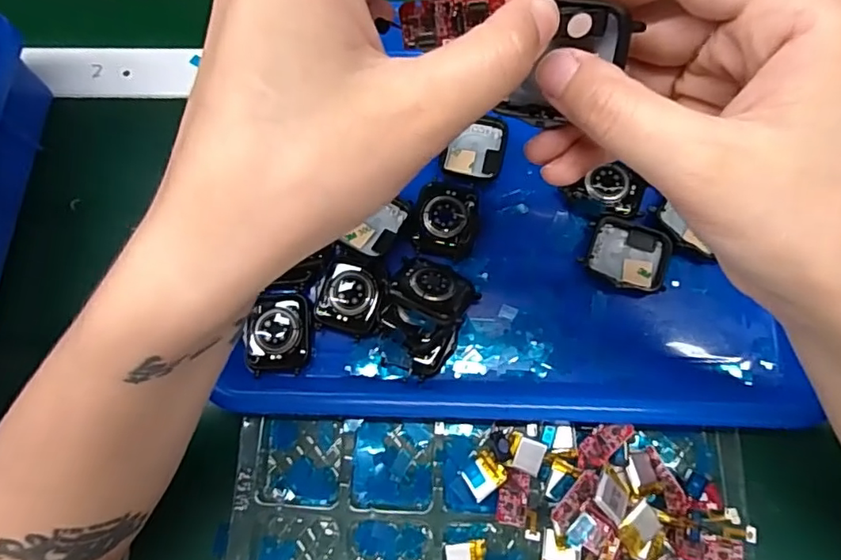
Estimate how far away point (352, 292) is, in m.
0.30
